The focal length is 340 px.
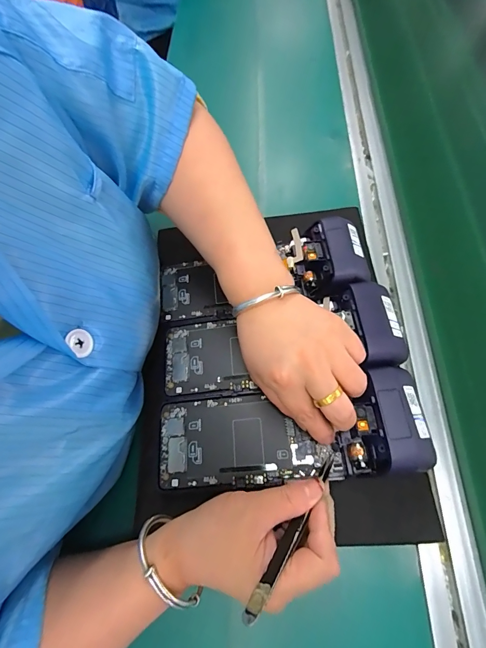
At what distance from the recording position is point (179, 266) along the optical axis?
15.61 inches

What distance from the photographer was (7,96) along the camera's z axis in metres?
0.192

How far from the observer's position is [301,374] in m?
0.245

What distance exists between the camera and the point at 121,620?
22.7cm

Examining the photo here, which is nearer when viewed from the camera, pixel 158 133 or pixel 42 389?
pixel 42 389

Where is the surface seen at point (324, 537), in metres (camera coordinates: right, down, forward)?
(0.053, 0.138, 0.222)

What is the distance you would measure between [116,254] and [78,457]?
0.480 ft

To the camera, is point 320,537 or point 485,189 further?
point 485,189

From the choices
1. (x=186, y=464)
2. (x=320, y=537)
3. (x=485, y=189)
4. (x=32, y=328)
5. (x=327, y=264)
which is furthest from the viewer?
(x=485, y=189)

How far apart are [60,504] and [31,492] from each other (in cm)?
2.4

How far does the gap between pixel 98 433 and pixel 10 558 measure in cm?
7.9

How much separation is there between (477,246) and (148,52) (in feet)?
1.267

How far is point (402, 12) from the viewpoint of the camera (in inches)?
25.62

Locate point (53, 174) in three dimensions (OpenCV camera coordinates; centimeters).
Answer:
(-12.0, -9.5, 21.7)

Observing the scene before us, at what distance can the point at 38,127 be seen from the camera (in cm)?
20.4

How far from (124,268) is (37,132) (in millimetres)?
101

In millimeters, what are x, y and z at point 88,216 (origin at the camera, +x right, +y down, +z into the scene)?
(-108, -75, 240)

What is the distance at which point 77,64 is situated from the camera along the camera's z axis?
0.743ft

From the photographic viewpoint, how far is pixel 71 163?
22.3cm

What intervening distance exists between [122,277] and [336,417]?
0.192 m

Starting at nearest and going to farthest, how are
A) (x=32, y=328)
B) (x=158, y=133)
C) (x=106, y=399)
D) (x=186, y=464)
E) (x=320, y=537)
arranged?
1. (x=32, y=328)
2. (x=320, y=537)
3. (x=106, y=399)
4. (x=158, y=133)
5. (x=186, y=464)

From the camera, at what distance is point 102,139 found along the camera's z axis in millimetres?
257

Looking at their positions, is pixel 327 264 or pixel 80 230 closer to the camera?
pixel 80 230
